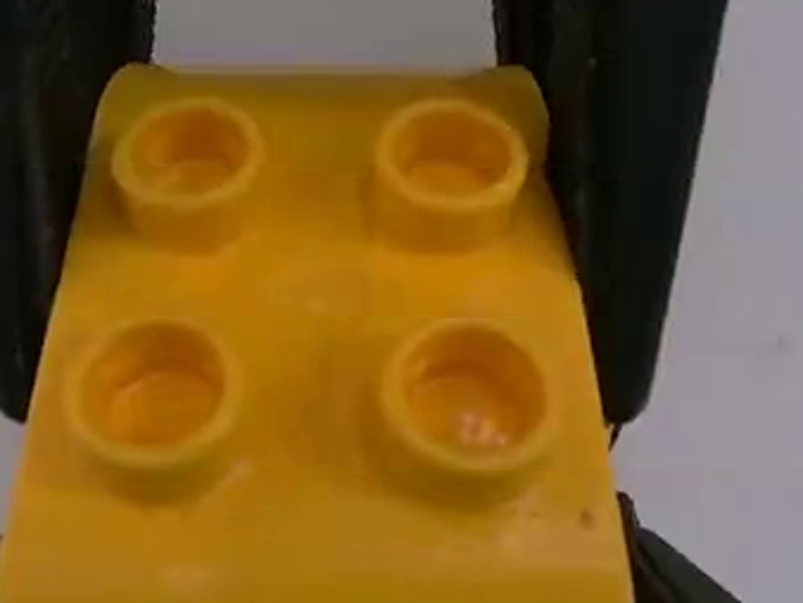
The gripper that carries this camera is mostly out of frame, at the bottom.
The gripper tips — how far from the yellow assembly at pixel x=307, y=502?
About 4.6 centimeters straight-line.
